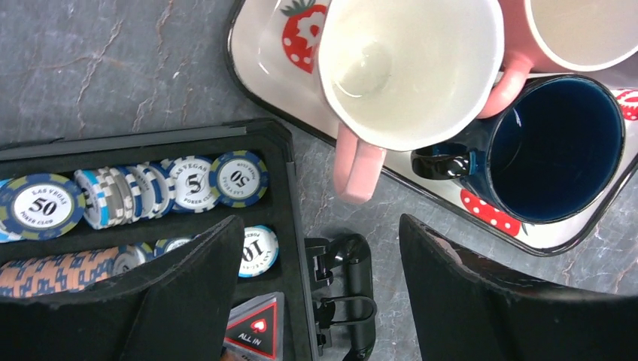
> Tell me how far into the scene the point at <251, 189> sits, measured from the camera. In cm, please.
22.4 cm
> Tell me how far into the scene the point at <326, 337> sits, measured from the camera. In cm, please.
25.0 cm
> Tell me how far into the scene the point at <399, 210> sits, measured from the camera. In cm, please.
28.6 cm
